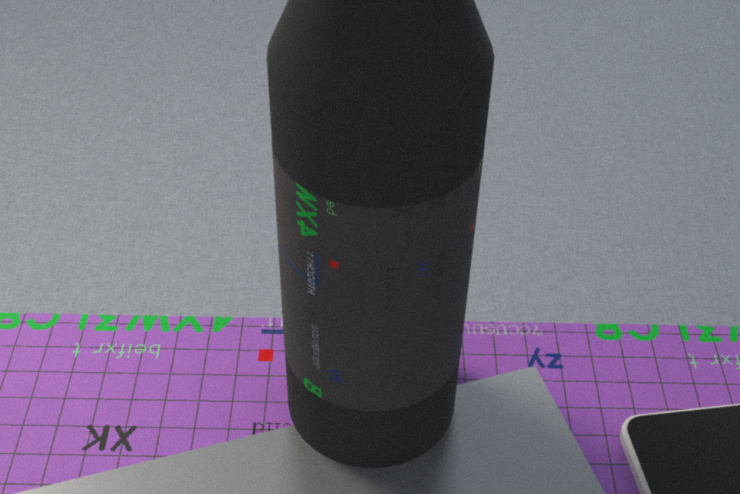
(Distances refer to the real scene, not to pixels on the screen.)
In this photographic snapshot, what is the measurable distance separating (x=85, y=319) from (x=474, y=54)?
26.6cm

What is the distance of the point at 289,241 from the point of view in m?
0.386

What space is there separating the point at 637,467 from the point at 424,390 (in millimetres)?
101

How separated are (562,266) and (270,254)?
0.518 metres

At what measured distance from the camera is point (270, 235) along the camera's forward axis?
1.921 m

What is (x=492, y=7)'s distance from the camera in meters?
2.495

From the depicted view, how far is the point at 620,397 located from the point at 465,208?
0.162 meters

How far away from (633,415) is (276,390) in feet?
0.533

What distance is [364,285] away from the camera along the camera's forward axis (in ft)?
1.239

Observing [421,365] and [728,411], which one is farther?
[728,411]

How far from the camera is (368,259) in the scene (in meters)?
0.368

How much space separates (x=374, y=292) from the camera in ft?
1.245

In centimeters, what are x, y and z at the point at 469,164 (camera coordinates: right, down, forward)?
(3.4, -2.8, 35.9)

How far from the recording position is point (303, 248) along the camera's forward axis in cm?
37.9

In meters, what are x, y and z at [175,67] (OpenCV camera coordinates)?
(-0.423, -0.389, 2.298)

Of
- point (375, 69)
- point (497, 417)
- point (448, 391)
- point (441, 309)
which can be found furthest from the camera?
point (497, 417)

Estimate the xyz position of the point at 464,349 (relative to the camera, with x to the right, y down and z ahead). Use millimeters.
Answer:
(45, 49, 505)

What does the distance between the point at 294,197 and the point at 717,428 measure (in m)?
0.225

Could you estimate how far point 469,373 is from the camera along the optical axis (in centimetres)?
49.5

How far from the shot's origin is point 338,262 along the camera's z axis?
1.222ft

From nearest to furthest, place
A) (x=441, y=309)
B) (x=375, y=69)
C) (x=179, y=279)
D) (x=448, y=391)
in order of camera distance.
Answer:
(x=375, y=69) < (x=441, y=309) < (x=448, y=391) < (x=179, y=279)

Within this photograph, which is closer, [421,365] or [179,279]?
[421,365]

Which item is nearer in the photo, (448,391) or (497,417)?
(448,391)
